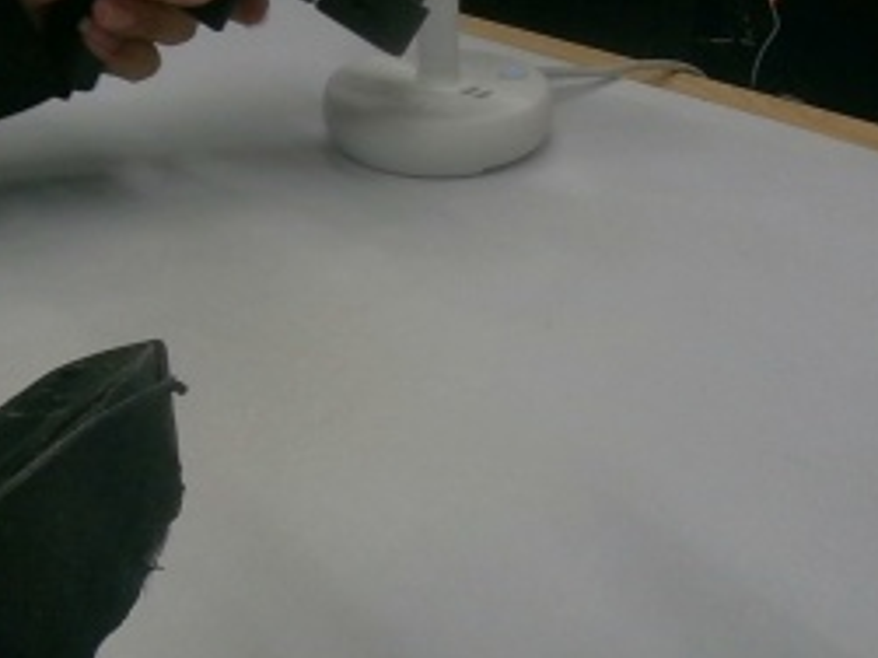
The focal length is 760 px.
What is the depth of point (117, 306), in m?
0.277
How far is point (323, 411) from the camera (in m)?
0.233
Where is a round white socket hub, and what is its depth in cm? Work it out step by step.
Pixel: (421, 127)
Endpoints: (327, 123), (546, 107)
Apparent size = √((546 − 327)² + (123 − 107)²) = 220 px
Real size ≈ 10.7 cm
Distance = focal length × real size / apparent size = 760 × 10.7 / 220 = 37.0 cm
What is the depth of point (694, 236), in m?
0.324
